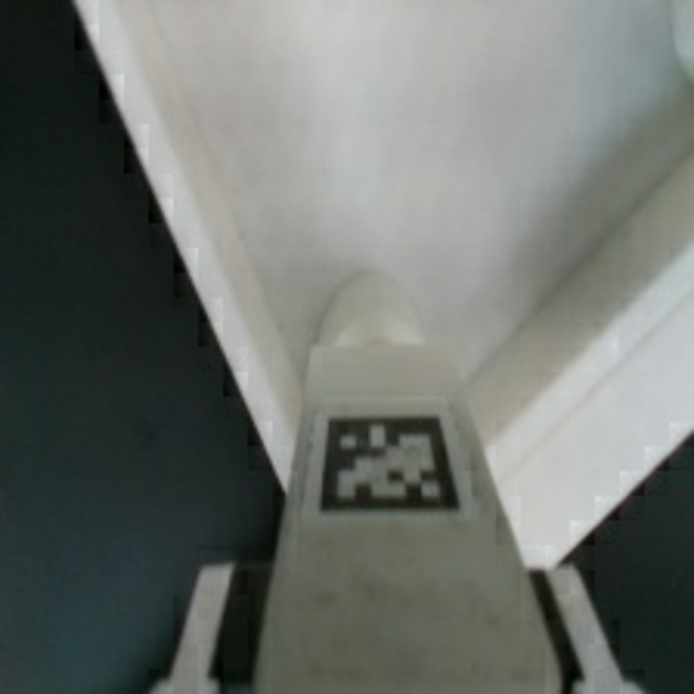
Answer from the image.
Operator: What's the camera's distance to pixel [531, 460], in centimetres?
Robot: 13.0 cm.
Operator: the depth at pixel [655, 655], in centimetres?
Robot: 17.7 cm.
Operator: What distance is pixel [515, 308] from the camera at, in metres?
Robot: 0.151 m.
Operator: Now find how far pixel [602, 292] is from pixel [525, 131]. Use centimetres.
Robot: 3.3 cm.
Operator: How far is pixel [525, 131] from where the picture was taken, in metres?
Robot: 0.142 m.
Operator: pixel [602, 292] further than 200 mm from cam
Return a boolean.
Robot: False
